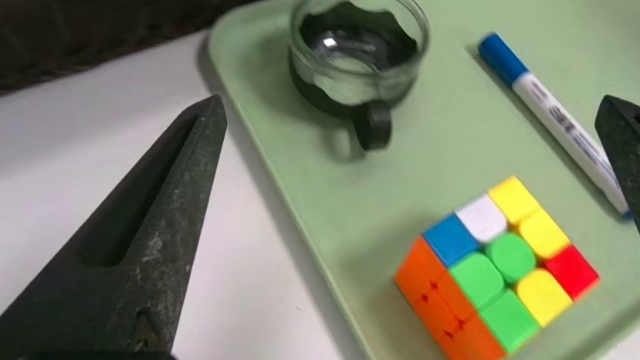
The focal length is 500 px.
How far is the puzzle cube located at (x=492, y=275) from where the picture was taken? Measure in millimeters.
around 194mm
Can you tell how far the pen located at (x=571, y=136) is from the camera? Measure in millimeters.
around 294mm
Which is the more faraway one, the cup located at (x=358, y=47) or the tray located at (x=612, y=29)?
the tray
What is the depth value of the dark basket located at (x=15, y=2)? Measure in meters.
around 0.203m
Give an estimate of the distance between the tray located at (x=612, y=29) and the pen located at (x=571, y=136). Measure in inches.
around 5.2in
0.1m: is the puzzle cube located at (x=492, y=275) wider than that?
no
